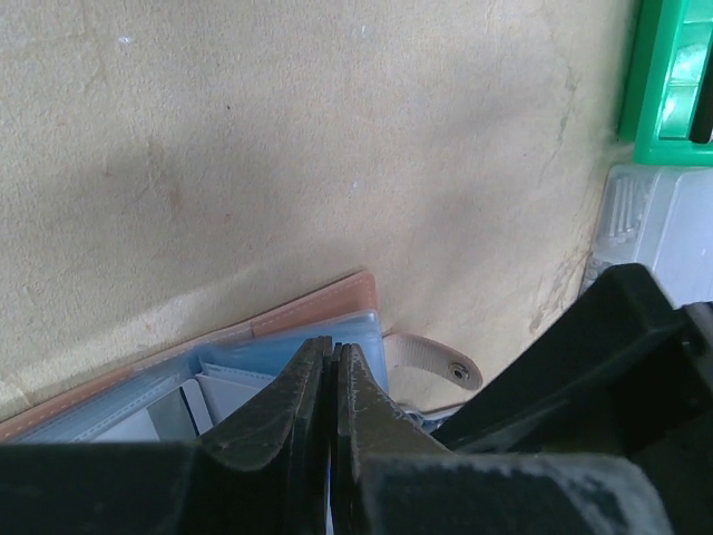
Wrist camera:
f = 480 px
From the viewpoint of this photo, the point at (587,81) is 277 mm away.
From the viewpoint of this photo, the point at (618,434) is 151 mm away.
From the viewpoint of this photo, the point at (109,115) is 136 mm away.
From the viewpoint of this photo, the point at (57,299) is 142 mm away.
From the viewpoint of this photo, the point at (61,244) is 138 mm away.
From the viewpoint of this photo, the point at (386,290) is 228 mm away.
